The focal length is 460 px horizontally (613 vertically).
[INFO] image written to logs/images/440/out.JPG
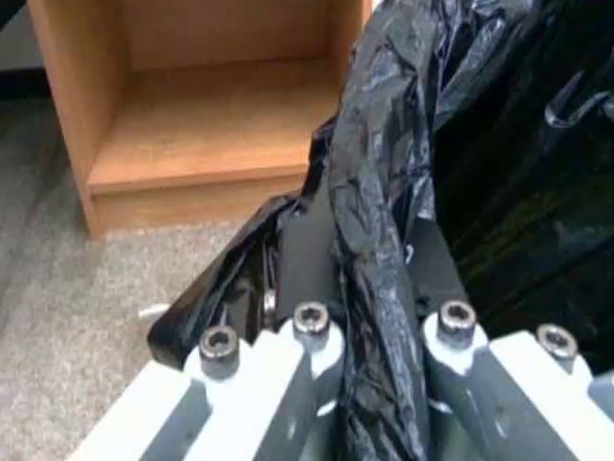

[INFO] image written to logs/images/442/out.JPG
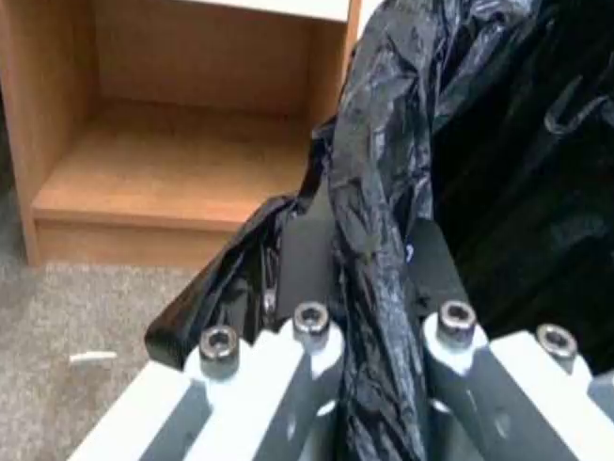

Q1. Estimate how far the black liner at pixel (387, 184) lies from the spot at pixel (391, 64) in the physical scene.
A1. It comes to 0.026 m.

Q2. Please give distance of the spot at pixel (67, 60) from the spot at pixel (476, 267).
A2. Roughly 0.655 m.

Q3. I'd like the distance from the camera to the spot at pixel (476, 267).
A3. Depth: 0.200 m.

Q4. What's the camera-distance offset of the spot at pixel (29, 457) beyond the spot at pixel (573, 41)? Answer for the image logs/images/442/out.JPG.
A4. Around 0.264 m, I think.

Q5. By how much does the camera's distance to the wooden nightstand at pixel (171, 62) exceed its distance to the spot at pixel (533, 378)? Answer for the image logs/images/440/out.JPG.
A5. Just about 0.792 m.

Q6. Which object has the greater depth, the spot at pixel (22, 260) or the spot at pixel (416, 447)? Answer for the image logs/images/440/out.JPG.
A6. The spot at pixel (22, 260) is the farther one.

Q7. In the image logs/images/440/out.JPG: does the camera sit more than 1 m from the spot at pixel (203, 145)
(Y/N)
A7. N

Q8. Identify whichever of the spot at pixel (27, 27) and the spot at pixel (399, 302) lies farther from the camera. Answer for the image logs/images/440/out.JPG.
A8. The more distant is the spot at pixel (27, 27).

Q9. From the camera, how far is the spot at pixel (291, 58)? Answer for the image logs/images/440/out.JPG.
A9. The depth is 0.876 m.

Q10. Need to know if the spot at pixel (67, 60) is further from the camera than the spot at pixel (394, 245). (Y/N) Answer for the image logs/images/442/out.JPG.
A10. Y

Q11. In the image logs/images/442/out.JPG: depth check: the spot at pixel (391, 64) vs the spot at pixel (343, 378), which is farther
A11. Looks like the spot at pixel (391, 64).

